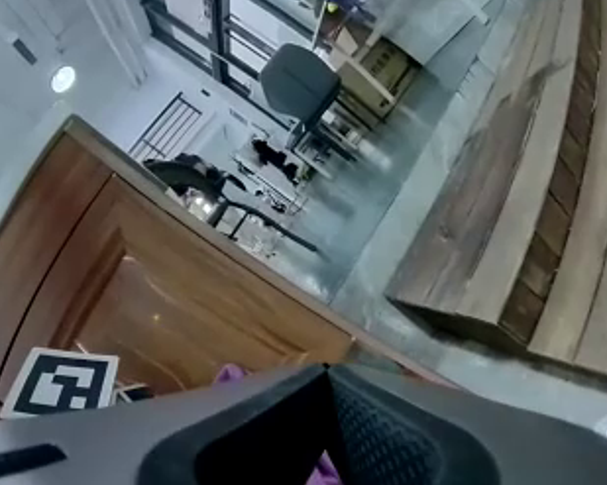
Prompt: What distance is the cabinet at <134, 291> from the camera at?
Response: 25.7cm

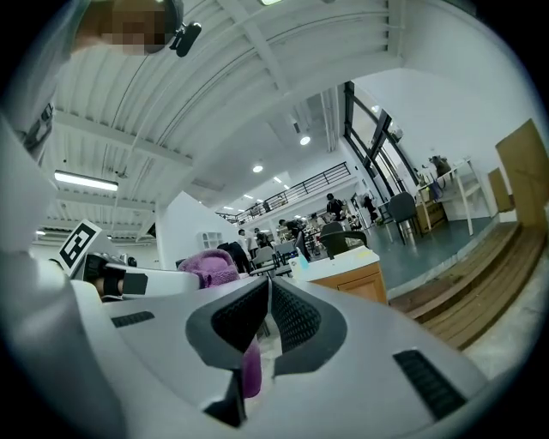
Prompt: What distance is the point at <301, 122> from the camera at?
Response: 460.5cm

